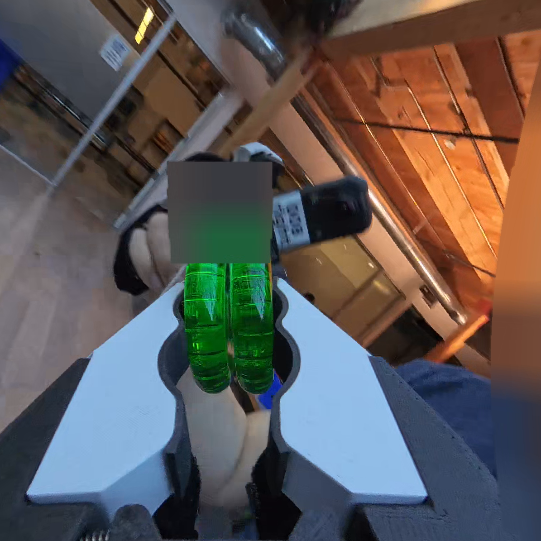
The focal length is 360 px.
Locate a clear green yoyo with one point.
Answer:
(227, 329)

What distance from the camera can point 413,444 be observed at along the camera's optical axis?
0.07 meters

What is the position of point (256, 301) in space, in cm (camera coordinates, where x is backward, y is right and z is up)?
(-11.3, -0.5, -1.1)

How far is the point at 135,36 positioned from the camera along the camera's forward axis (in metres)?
4.40

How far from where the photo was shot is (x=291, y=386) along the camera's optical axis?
82 millimetres

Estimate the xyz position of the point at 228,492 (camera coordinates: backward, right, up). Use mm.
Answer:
(-365, -46, -244)

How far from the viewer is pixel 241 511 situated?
1.188 feet

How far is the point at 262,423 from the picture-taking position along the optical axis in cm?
41.5

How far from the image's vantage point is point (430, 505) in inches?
2.35

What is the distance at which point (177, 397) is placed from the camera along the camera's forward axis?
7.9cm

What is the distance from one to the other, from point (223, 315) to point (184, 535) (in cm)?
24.6

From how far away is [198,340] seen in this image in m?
0.11
